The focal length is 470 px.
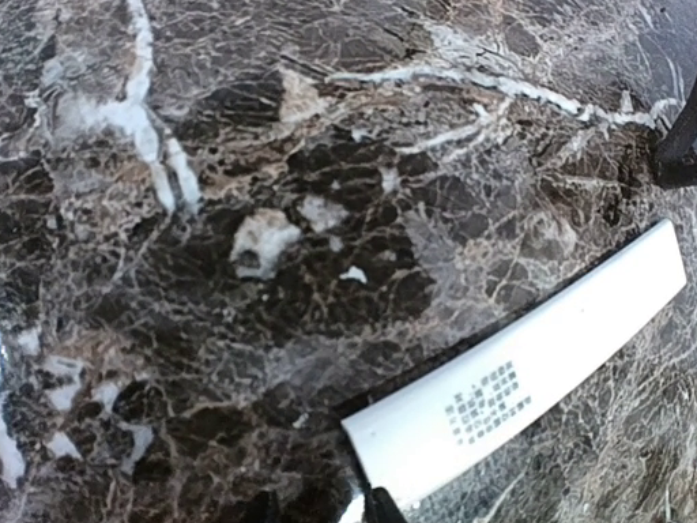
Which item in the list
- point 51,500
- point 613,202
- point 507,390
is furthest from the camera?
point 613,202

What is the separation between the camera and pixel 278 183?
0.10m

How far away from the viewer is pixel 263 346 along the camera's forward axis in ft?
0.32

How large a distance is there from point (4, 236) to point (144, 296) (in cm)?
3.4

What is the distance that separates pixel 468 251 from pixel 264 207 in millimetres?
55

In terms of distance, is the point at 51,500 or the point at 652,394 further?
the point at 652,394

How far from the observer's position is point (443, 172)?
0.12 m

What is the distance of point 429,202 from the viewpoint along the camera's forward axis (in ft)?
0.39

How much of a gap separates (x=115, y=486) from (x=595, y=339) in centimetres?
13.9

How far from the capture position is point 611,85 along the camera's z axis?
0.517 feet

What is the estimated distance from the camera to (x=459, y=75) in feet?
0.42

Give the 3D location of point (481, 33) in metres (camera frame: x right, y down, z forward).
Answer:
(0.043, -0.072, 0.133)

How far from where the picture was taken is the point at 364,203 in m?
0.11

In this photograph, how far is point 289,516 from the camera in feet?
0.32

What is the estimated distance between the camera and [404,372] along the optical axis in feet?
0.36

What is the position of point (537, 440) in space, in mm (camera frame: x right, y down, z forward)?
(57, 53, 125)

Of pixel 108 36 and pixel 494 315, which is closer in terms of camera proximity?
pixel 108 36

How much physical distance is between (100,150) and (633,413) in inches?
7.30

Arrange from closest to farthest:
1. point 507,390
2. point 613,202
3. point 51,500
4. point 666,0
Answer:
1. point 51,500
2. point 507,390
3. point 613,202
4. point 666,0

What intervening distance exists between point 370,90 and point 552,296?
0.258 feet

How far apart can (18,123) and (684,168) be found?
0.22 meters

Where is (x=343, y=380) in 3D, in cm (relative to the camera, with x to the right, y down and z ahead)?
(-0.1, 2.7, 10.5)

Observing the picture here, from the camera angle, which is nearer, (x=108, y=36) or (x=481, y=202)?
(x=108, y=36)
